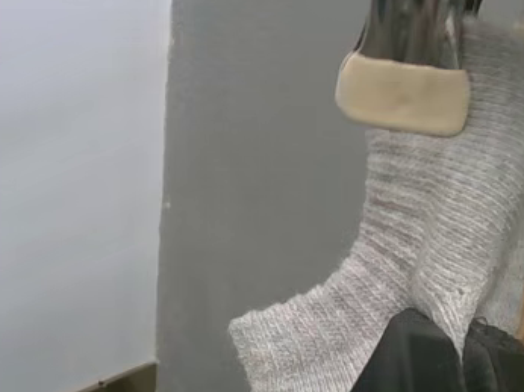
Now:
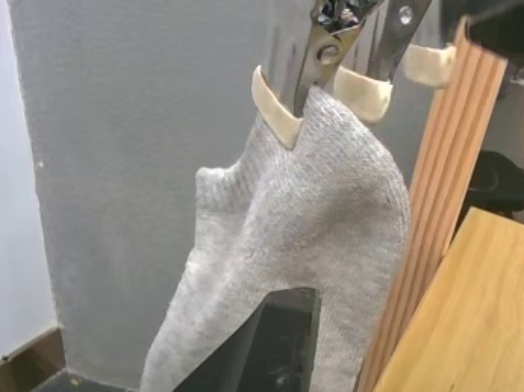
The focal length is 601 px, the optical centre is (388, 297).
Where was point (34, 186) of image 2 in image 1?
[158, 225]
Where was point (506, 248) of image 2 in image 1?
out of view
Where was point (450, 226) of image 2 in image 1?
out of view
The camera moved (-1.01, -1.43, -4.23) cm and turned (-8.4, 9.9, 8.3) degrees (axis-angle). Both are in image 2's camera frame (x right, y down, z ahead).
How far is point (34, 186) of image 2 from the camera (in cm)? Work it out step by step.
In image 1: (158, 225)
Lens distortion: too large to triangulate
Depth by eye ≈ 86.6 cm
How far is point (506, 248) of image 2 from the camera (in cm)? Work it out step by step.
In image 1: out of view, so can't triangulate
Depth by eye ≈ 50.4 cm
